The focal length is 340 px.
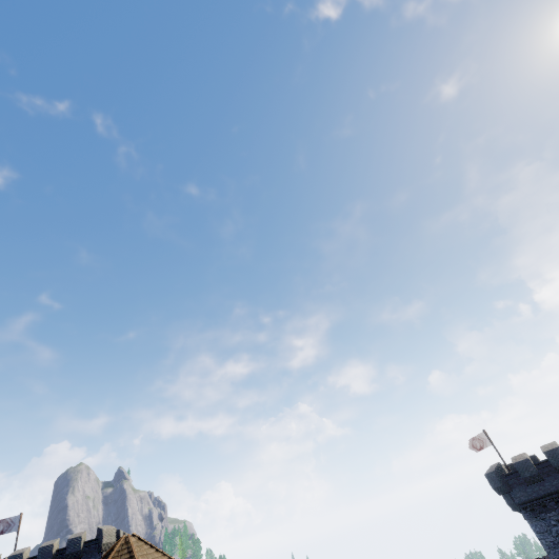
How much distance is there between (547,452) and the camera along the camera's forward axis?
28.5m

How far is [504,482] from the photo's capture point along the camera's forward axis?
2954cm

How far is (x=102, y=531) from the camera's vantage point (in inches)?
1273

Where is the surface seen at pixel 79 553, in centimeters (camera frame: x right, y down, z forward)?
(-1928, 2653, 3110)

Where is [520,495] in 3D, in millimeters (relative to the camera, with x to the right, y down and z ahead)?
(20731, 18797, 28755)

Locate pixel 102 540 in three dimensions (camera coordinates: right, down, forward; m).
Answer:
(-17.40, 25.83, 31.81)

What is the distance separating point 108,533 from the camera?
32.6 m

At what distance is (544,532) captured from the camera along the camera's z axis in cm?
2737

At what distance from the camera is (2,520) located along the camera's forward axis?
33.6 meters

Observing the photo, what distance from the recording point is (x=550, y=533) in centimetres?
2717

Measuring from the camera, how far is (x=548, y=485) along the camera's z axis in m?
28.0

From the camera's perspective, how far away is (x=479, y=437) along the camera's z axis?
122 feet
